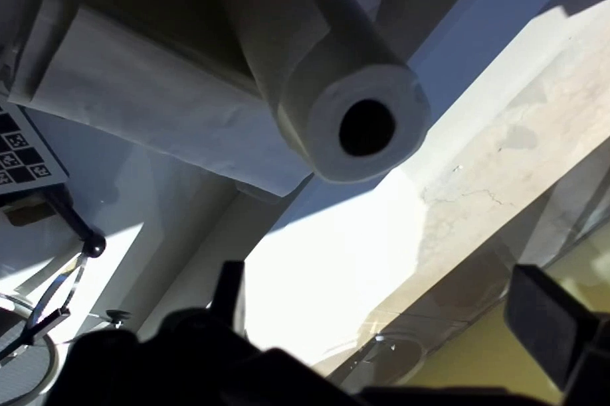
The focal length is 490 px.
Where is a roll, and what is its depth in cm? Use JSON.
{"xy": [341, 91], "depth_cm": 28.2}
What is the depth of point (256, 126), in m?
0.397
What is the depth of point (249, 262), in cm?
66.7
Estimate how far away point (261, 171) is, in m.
0.440
